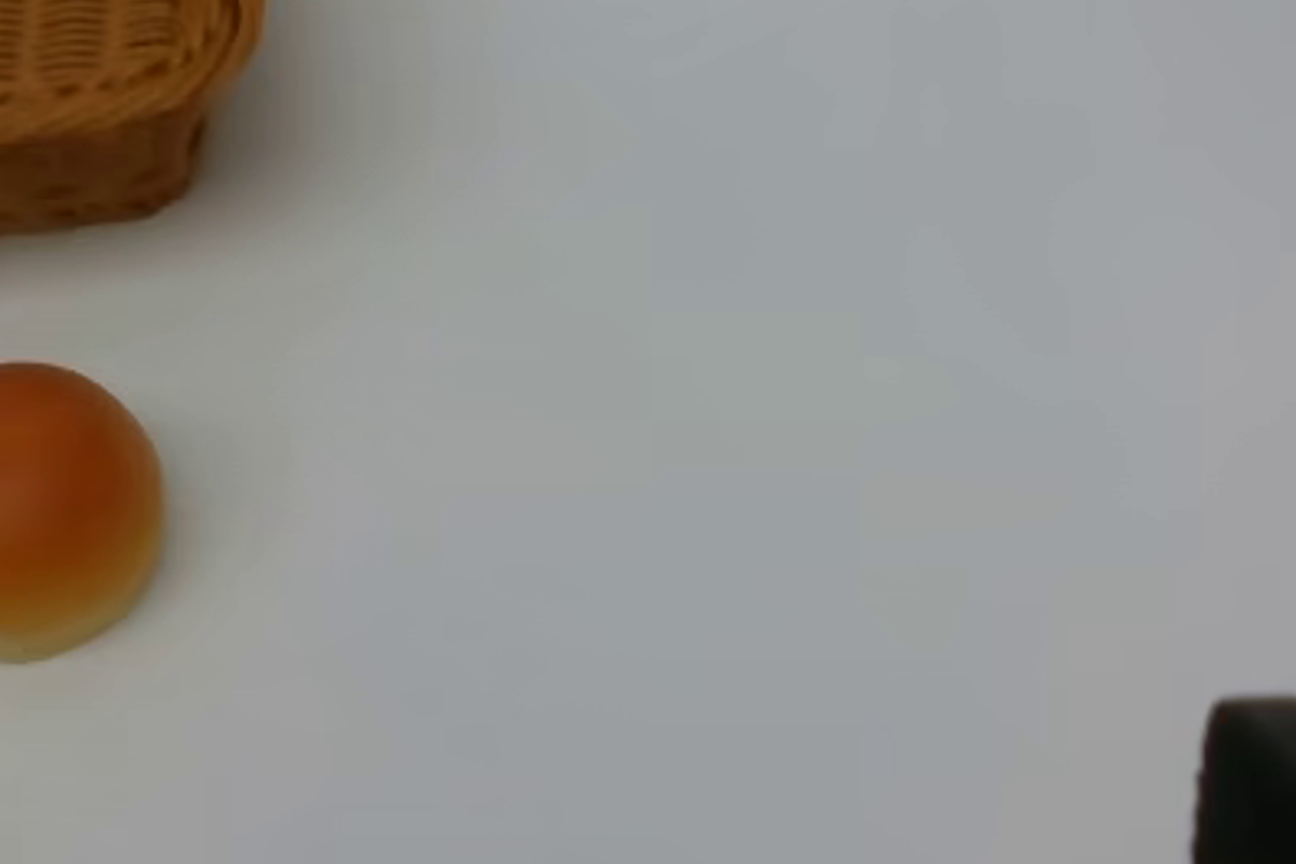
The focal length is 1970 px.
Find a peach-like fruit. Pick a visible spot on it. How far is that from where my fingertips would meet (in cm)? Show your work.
Where the fingertips would meet: pixel (514, 825), depth ≈ 12.0 cm
Peach-like fruit: pixel (11, 508), depth ≈ 42.2 cm
Ahead = object depth − fingertip depth = 42.2 − 12.0 = 30.2 cm
Right of the fingertips ≈ -9.6 cm
Down from the fingertips ≈ 1.0 cm
Straight-line distance = √(ahead² + right² + down²) = √(30.2² + (-9.6)² + 1.0²) = 31.7 cm
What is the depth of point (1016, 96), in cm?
54.6
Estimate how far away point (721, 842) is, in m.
0.403
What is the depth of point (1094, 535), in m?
0.446
